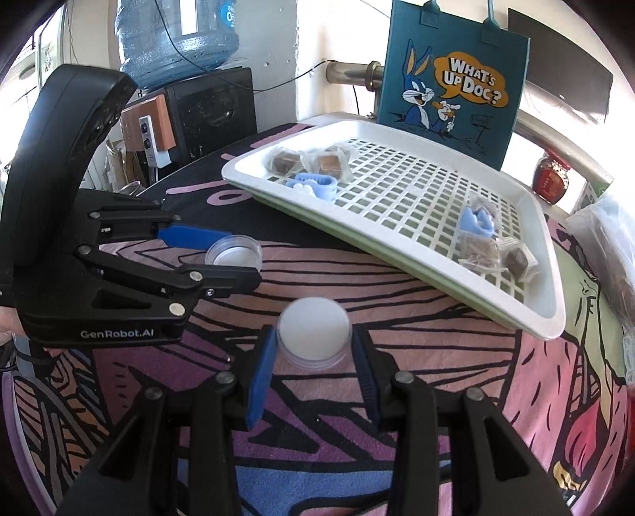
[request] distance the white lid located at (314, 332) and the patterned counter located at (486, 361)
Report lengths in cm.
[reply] They're about 11.5 centimetres apart.
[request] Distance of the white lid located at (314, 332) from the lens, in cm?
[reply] Its depth is about 11.8 centimetres.
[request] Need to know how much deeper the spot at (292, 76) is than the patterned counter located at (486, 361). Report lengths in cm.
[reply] Around 27.6 centimetres deeper.
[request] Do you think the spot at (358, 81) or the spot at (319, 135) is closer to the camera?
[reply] The spot at (319, 135) sits closer.
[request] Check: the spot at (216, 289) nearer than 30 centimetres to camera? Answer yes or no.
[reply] yes
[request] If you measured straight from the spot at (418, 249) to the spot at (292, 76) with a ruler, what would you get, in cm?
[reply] approx 48.7 centimetres
